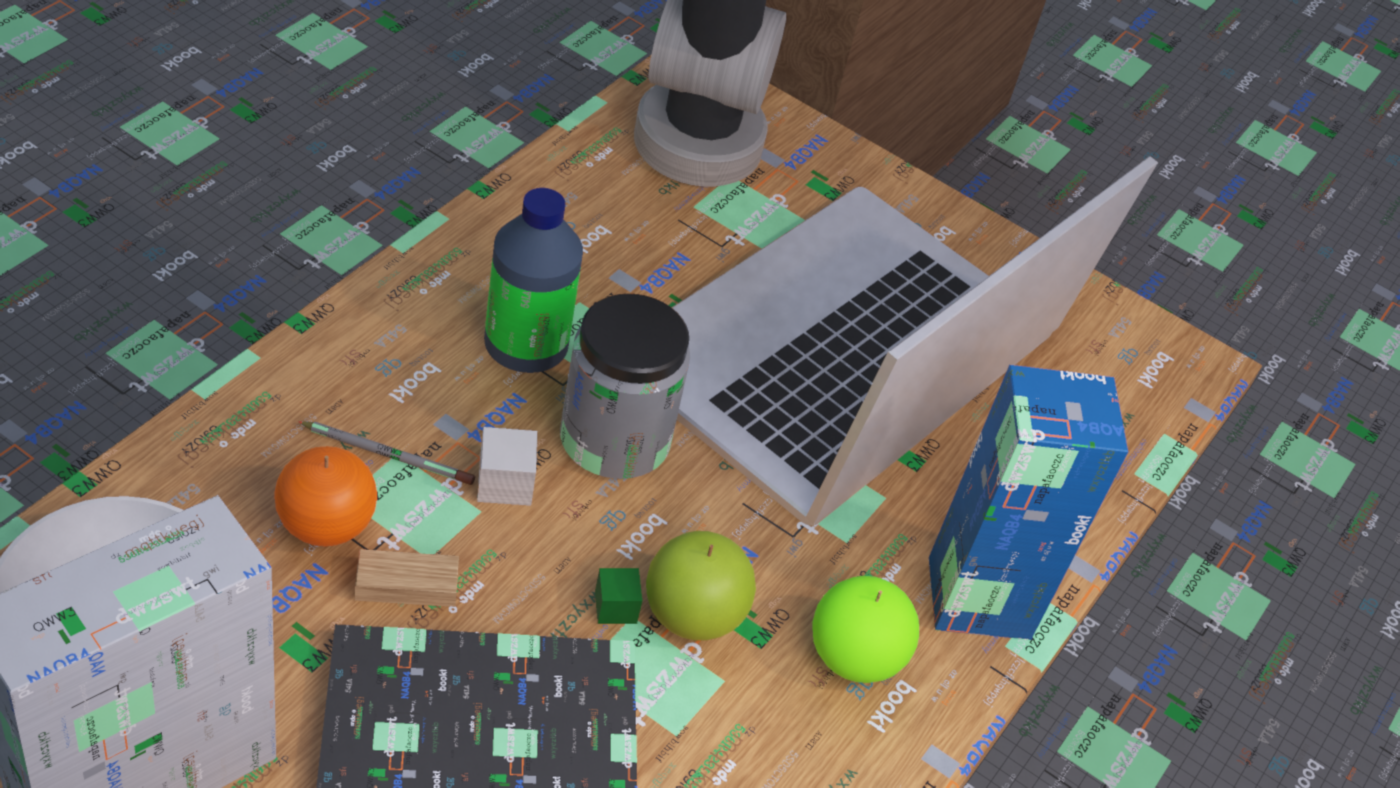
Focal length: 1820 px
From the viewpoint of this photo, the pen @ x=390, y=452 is 1.29 meters away.
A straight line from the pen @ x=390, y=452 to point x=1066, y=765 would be 1.10 meters long.
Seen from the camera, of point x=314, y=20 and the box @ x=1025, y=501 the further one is point x=314, y=20.
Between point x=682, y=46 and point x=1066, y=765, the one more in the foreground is point x=682, y=46.
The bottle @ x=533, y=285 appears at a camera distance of 1.30 meters.
